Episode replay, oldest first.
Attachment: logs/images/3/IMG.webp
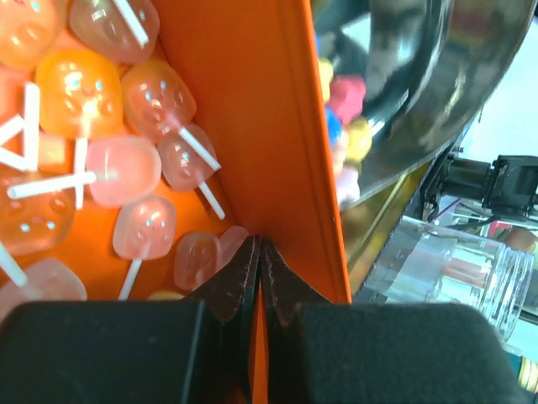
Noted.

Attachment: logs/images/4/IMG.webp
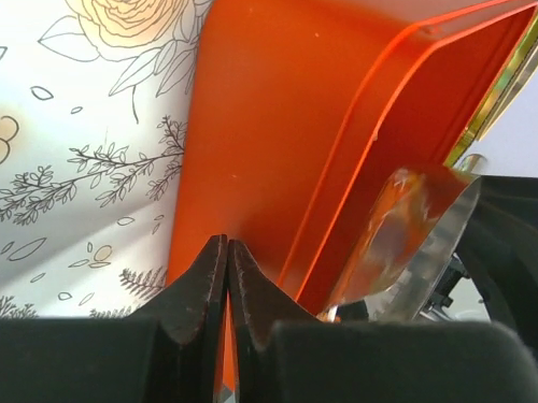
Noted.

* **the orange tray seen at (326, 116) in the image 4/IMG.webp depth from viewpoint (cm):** 10.4
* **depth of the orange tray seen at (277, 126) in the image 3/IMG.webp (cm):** 10.2
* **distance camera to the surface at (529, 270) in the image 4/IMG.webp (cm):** 23.4
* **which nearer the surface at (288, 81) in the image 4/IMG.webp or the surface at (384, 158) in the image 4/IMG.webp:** surface at (288, 81) in the image 4/IMG.webp
